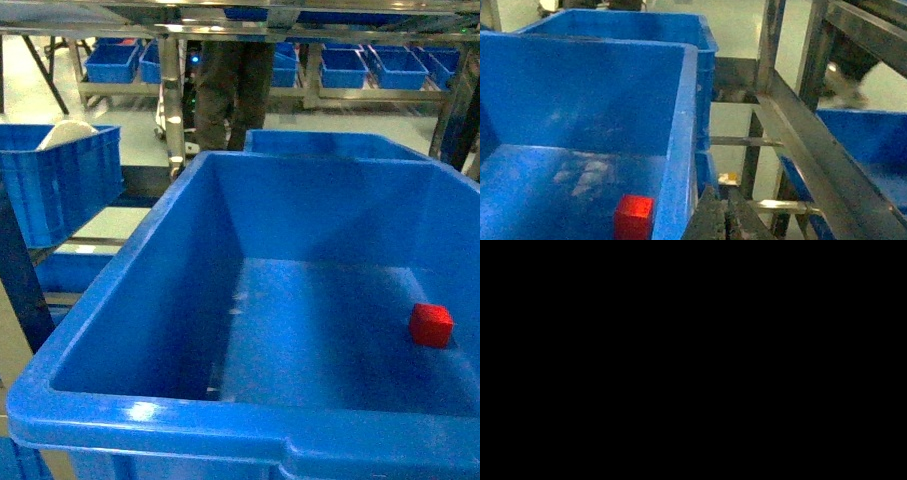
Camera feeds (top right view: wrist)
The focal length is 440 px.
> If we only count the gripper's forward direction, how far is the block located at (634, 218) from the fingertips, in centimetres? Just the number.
25.4
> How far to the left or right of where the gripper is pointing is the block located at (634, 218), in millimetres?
left: 61
